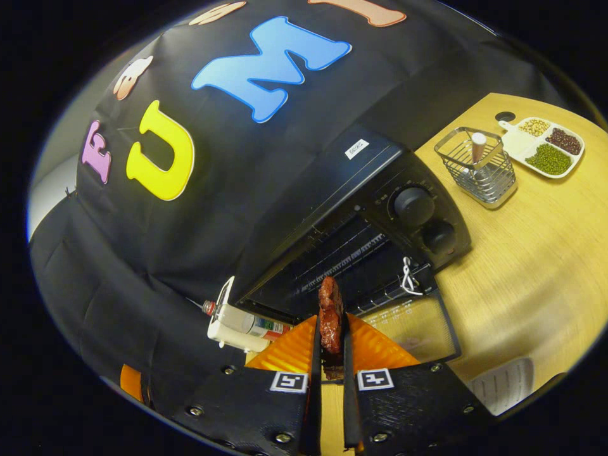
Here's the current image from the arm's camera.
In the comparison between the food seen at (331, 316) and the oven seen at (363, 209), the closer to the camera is the food.
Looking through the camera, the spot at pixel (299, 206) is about 23.0 cm away.
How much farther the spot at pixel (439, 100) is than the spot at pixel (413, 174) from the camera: 18.4 cm.
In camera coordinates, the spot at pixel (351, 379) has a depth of 6.1 cm.
